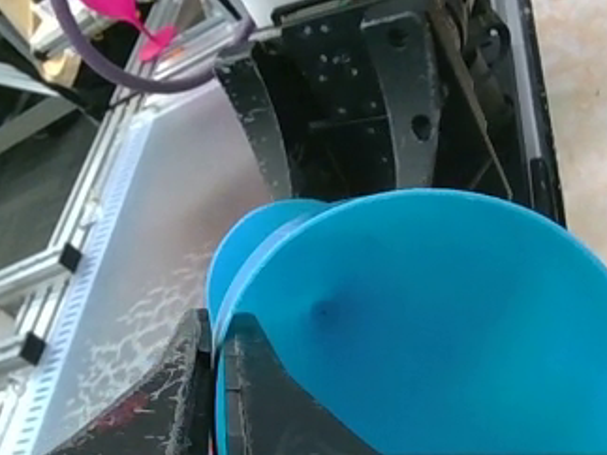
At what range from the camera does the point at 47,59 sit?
1.431 meters

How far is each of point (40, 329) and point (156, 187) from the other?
0.650ft

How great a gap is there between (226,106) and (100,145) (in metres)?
0.244

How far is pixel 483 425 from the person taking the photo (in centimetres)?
15.9

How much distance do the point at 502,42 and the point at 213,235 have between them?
0.301m

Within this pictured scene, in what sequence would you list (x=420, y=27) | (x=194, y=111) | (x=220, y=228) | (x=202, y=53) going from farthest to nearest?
(x=202, y=53), (x=194, y=111), (x=220, y=228), (x=420, y=27)

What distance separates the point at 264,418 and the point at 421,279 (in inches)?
3.08

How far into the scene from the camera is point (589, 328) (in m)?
0.153

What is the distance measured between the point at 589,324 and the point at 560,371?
0.012 m

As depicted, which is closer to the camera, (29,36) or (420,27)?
(420,27)

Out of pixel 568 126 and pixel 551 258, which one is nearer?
pixel 551 258

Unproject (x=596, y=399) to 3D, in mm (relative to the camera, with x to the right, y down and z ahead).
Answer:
(58, 34, 151)

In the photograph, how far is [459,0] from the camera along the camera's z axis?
32.2 cm

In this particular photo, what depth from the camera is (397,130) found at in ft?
0.876

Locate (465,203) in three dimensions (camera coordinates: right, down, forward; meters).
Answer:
(0.032, -0.005, 0.150)

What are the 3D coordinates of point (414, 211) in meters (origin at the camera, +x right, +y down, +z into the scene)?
(0.022, -0.003, 0.151)

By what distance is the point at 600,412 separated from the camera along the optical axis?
0.493 ft

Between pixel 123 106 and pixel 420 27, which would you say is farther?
pixel 123 106

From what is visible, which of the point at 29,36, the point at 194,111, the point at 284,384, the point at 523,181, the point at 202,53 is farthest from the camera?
the point at 29,36

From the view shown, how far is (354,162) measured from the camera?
317 millimetres

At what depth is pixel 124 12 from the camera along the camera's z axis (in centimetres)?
107.2

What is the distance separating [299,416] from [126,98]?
3.303ft

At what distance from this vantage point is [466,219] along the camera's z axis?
0.499 ft
